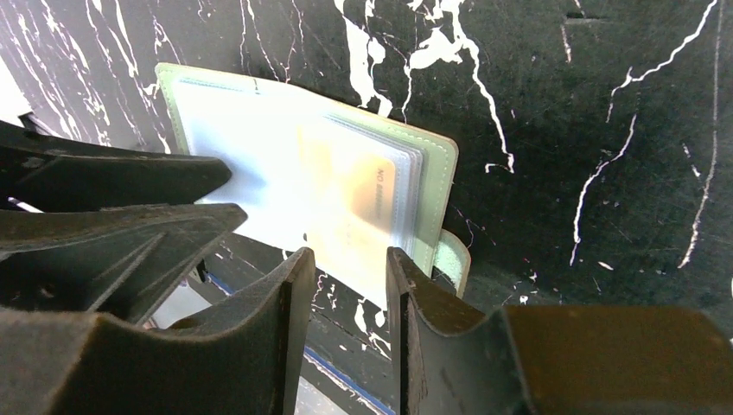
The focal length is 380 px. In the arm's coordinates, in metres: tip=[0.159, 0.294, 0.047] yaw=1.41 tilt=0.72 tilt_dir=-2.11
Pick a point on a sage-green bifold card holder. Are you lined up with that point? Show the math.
Sage-green bifold card holder: pixel (340, 183)
Spot straight below the gripper: (386, 223)
Gap right in the image: about -0.026 m
Gap up in the image: about 0.011 m
Image right, in the arm's axes = (cos(yaw), sin(yaw)) = (cos(1.41), sin(1.41)) = (0.160, 0.987)
Image up, in the arm's axes = (-sin(yaw), cos(yaw)) = (-0.987, 0.160)
Move = gap right * image right + gap up * image up = -0.026 * (0.160, 0.987) + 0.011 * (-0.987, 0.160) = (-0.015, -0.024) m
Goal = tip + move = (0.159, 0.294) + (-0.015, -0.024) = (0.144, 0.270) m
Distance to move = sqrt((-0.015)^2 + (-0.024)^2) = 0.028 m
Lined up (within 0.02 m)? 0.028 >= 0.02, so no
